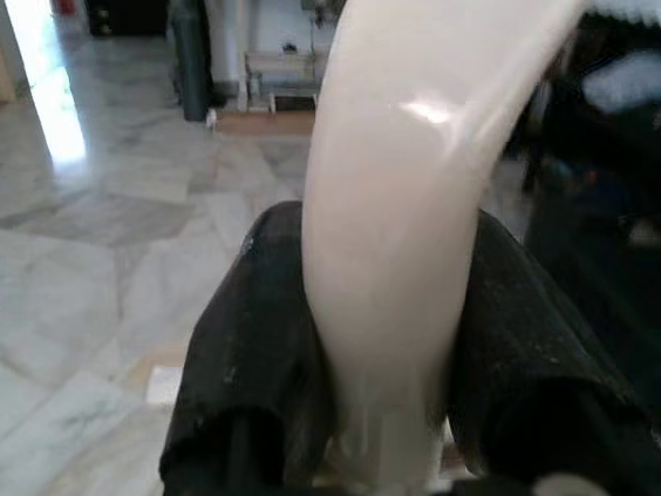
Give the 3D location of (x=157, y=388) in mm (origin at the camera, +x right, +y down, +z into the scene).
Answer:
(-351, 284, 960)

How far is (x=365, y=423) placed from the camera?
68mm

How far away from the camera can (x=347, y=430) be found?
2.74 inches

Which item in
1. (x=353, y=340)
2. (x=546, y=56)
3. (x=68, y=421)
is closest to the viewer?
(x=353, y=340)

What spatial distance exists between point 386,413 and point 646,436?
46mm

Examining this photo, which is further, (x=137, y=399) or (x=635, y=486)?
(x=137, y=399)

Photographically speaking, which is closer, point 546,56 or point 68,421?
point 546,56

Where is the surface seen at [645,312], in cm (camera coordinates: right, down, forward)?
(60.9, 12.4, 94.2)

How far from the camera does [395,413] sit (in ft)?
0.22

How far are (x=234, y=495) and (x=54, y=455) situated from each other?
94.7 cm

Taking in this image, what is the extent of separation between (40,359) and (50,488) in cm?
29.8

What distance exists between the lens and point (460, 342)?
2.53 inches

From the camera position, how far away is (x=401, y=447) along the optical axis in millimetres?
71

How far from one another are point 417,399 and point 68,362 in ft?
3.64

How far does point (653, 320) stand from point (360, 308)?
105.7cm

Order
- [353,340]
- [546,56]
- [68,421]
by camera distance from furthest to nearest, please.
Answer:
[68,421] > [546,56] > [353,340]

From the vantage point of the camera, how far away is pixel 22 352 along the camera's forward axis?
1.01m

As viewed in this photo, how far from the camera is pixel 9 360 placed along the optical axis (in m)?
0.99

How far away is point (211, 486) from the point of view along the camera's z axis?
3.32 inches

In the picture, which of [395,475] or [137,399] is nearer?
[395,475]

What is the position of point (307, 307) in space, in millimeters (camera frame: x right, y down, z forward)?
(-3, 8, 63)

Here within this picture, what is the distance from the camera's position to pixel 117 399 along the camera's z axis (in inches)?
36.76
